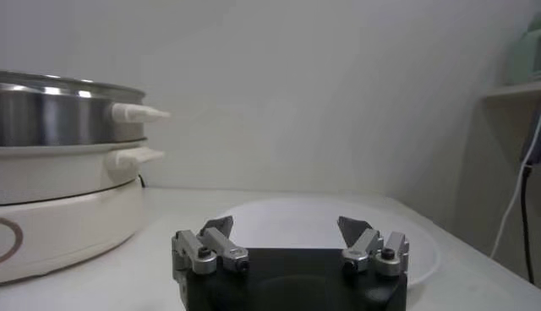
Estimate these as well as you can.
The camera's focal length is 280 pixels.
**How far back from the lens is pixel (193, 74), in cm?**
69.4 centimeters

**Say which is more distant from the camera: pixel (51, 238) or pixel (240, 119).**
pixel (240, 119)

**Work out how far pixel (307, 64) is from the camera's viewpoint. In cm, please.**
70.1 centimeters

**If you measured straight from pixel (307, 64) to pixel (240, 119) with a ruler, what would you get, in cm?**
22.0 centimeters

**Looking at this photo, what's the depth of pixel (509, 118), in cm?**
75.3 centimeters

